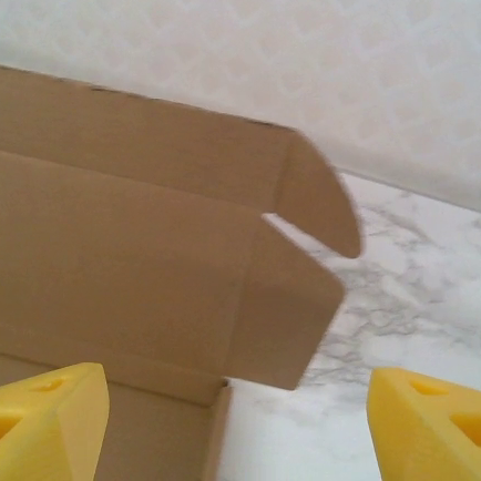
If we only count the gripper's forward direction, how far is the lid at <69, 215> from the fingertips?
Answer:
12 centimetres
Should the jaws be shifted right to match up with the lid at <69, 215>?
Answer:
No
